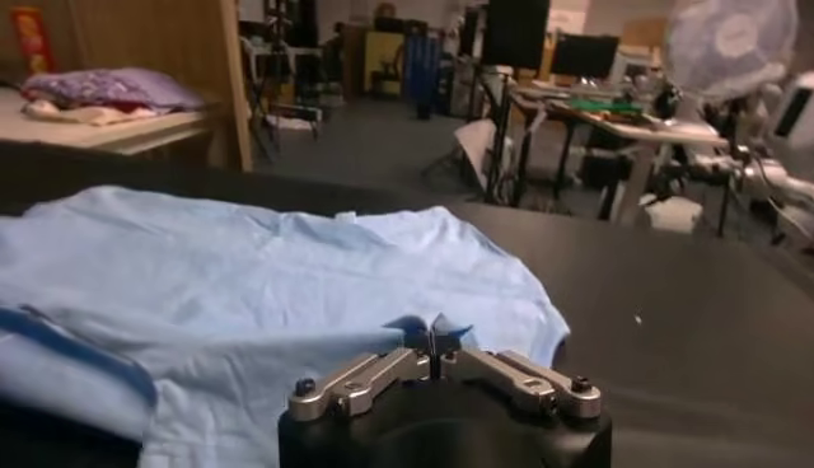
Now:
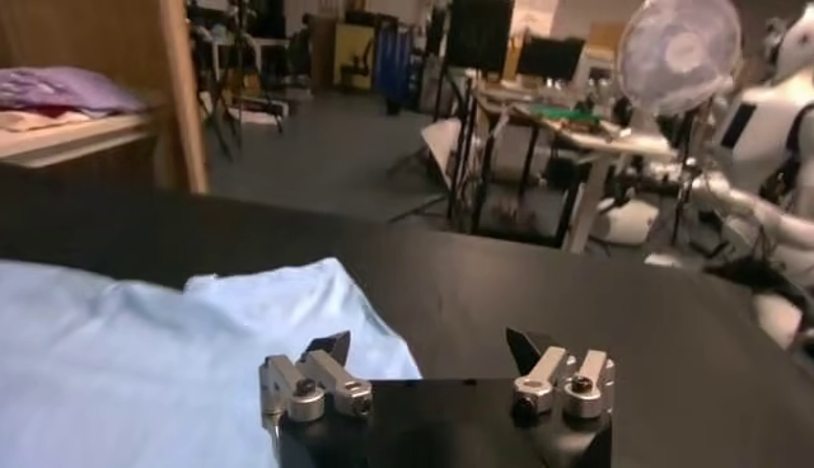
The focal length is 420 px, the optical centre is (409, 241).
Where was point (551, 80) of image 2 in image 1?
[585, 78]
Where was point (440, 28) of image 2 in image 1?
[474, 28]
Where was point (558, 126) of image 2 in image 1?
[600, 118]
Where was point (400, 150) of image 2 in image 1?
[431, 153]
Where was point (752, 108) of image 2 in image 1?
[808, 92]
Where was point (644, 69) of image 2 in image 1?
[691, 56]
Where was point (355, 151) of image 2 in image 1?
[388, 154]
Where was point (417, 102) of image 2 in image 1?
[448, 106]
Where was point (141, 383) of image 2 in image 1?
[247, 321]
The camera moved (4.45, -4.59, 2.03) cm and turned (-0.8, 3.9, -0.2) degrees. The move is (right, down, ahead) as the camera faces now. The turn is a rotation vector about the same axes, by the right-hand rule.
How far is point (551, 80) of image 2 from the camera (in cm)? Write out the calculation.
In image 1: (585, 78)
Lens distortion: small
Corrected for the turn = (585, 78) rotated by (0.8, -3.9, 0.2) degrees = (554, 76)
Parallax in y = 76 - 80 = -4 px, too small to triangulate
Depth by eye ≈ 366.7 cm
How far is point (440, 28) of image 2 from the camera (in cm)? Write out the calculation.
In image 1: (474, 28)
Lens distortion: small
Corrected for the turn = (474, 28) rotated by (0.8, -3.9, 0.2) degrees = (446, 23)
Parallax in x = 446 - 440 = 6 px, too small to triangulate
Depth by eye ≈ 278.2 cm
